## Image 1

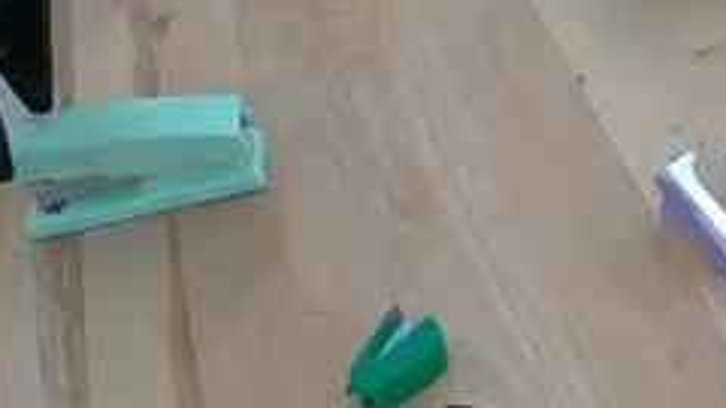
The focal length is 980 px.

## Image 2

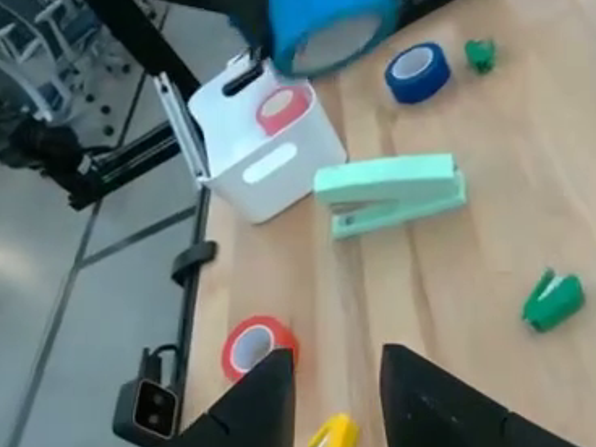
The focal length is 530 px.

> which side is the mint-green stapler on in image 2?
right
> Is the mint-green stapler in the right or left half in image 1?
left
